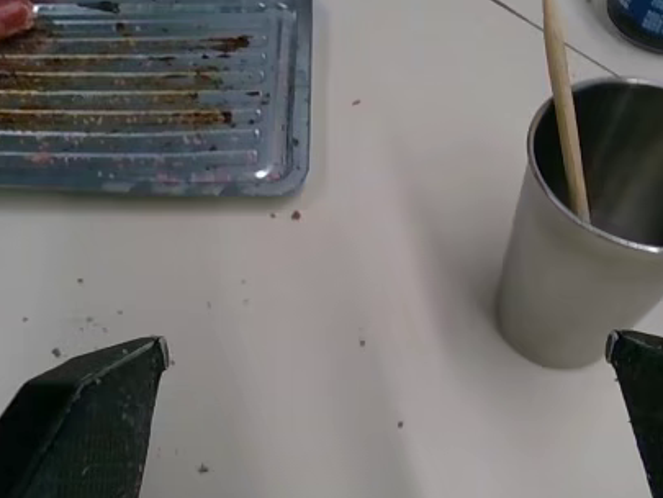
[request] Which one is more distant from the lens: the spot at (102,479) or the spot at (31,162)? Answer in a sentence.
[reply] Between the spot at (102,479) and the spot at (31,162), the one lying at greater depth is the spot at (31,162).
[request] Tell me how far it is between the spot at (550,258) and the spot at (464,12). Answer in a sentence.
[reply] Going straight from the spot at (550,258) to the spot at (464,12) covers 20.7 centimetres.
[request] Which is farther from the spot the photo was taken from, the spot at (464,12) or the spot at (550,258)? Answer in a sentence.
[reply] Looking at the spot at (464,12) and the spot at (550,258), the one further back is the spot at (464,12).
